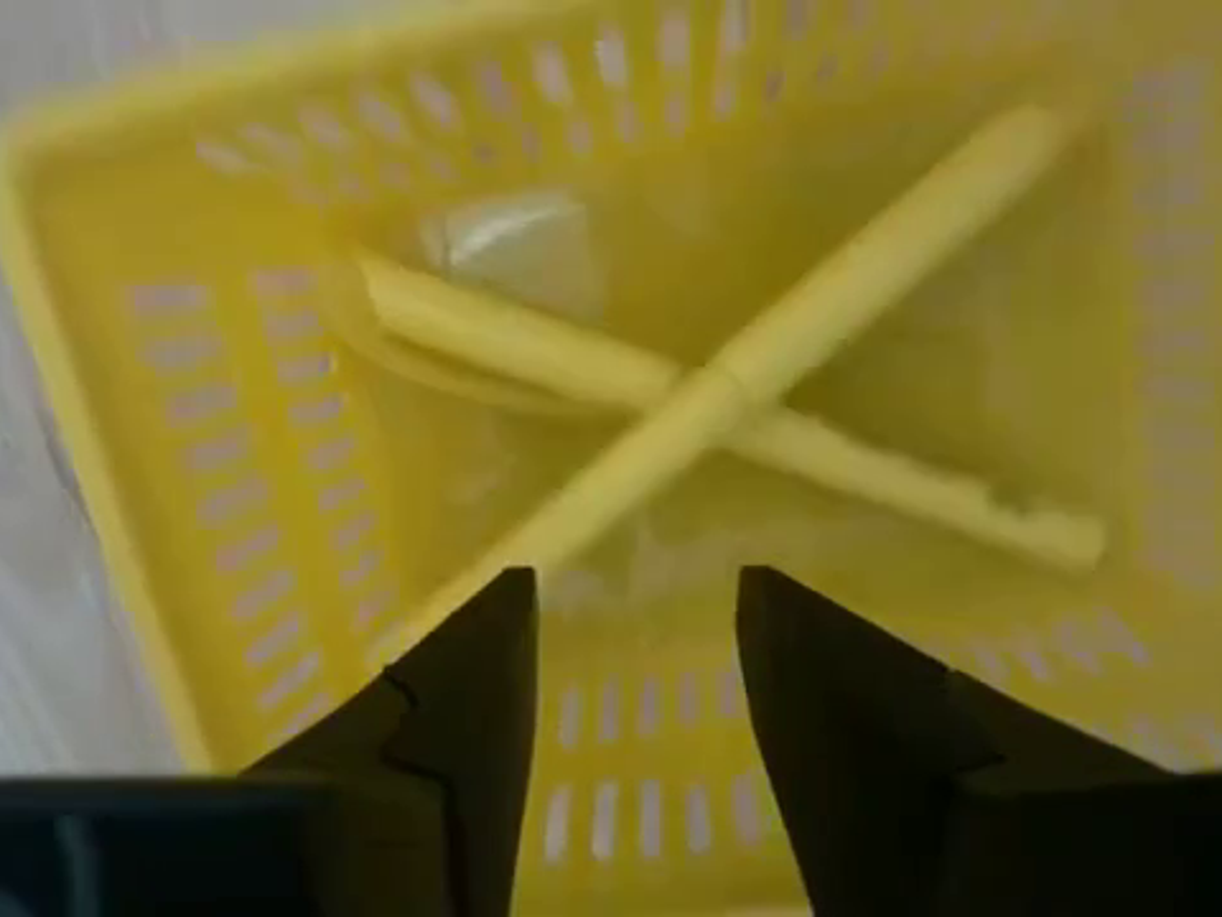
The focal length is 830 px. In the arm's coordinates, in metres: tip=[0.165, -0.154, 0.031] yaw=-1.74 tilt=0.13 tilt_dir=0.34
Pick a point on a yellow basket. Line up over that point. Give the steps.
Yellow basket: pixel (609, 161)
Where the gripper would land: (639, 512)
Gap right in the image ≈ -0.006 m
Gap up in the image ≈ 0.062 m
Image right, in the arm's axes = (cos(yaw), sin(yaw)) = (cos(-1.74), sin(-1.74)) = (-0.168, -0.986)
Image up, in the arm's axes = (-sin(yaw), cos(yaw)) = (0.986, -0.168)
Move = gap right × image right + gap up × image up = -0.006 × (-0.168, -0.986) + 0.062 × (0.986, -0.168) = (0.062, -0.004) m
Goal = tip + move = (0.165, -0.154) + (0.062, -0.004) = (0.227, -0.158) m
Distance to move = √(0.062² + (-0.004)²) = 0.062 m
Lined up before the move (within 0.02 m)? 0.062 ≥ 0.02, so no
